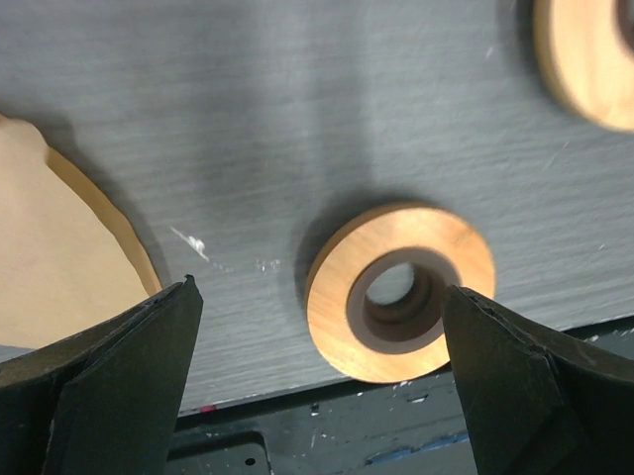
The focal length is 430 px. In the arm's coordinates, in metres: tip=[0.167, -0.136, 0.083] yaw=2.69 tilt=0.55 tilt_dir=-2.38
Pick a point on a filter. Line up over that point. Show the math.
Filter: at (12, 248)
Going straight down, the gripper lands at: (294, 227)
Gap right in the image ~ -0.121 m
Gap up in the image ~ 0.004 m
Image right, in the arm's axes = (cos(yaw), sin(yaw)) = (cos(2.69), sin(2.69)) = (-0.900, 0.436)
Image up, in the arm's axes = (-sin(yaw), cos(yaw)) = (-0.436, -0.900)
Move = gap right * image right + gap up * image up = -0.121 * (-0.900, 0.436) + 0.004 * (-0.436, -0.900) = (0.107, -0.056) m
Goal = tip + move = (0.167, -0.136) + (0.107, -0.056) = (0.274, -0.192) m
Length of the move = sqrt(0.107**2 + (-0.056)**2) = 0.121 m
Lined up already (within 0.02 m)? 0.121 >= 0.02, so no
